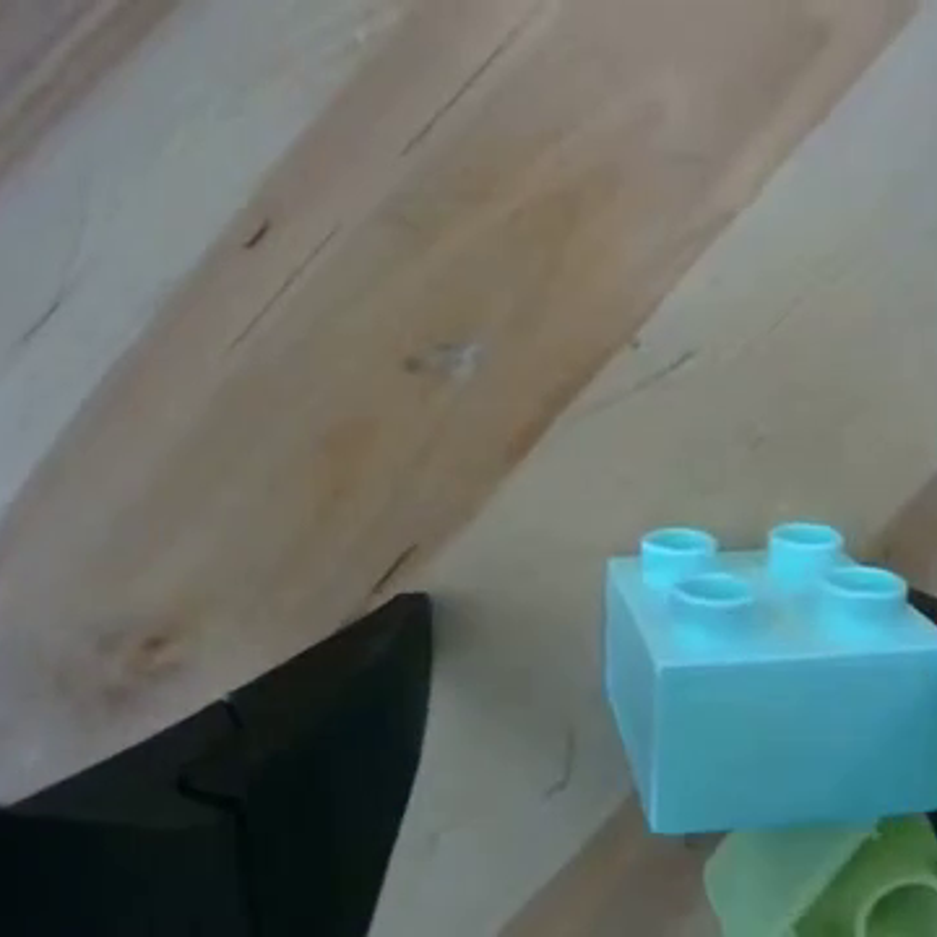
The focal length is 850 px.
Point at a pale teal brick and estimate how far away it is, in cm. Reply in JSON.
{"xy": [784, 678], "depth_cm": 8.0}
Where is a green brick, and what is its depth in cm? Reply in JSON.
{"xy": [844, 883], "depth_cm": 10.0}
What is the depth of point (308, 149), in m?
0.09
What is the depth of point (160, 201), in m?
0.09
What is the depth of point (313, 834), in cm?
7.0
